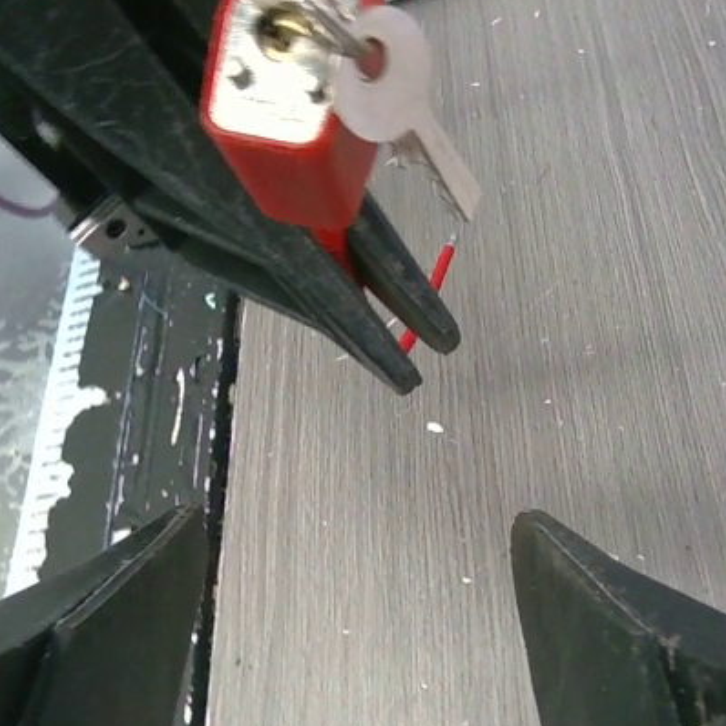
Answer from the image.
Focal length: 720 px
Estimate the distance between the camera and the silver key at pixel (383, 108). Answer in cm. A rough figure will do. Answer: ~9 cm
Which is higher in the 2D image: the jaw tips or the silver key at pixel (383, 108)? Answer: the silver key at pixel (383, 108)
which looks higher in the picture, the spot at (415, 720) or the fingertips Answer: the fingertips
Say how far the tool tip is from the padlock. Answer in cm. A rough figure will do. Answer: ~8 cm
